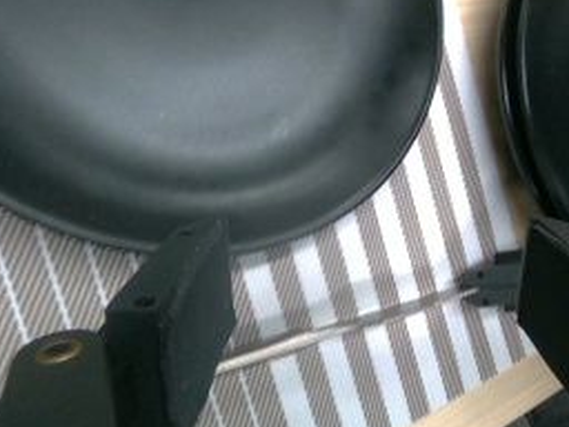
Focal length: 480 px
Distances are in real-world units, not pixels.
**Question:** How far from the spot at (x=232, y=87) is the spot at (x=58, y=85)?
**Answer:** roughly 2.4 in

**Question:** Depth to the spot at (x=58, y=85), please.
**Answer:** roughly 6.6 in

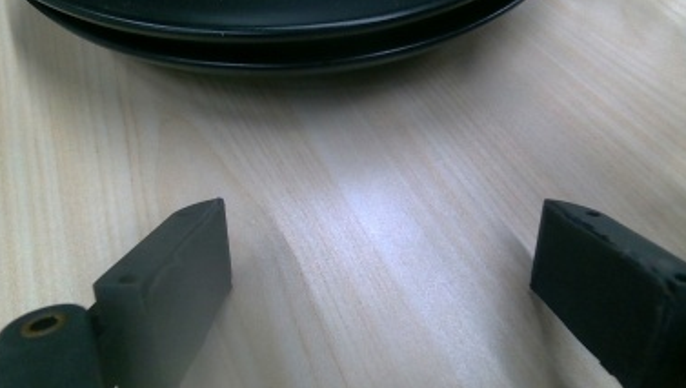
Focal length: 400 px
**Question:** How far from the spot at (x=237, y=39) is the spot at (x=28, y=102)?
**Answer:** roughly 3.6 in

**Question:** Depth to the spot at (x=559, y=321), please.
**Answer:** roughly 3.8 in

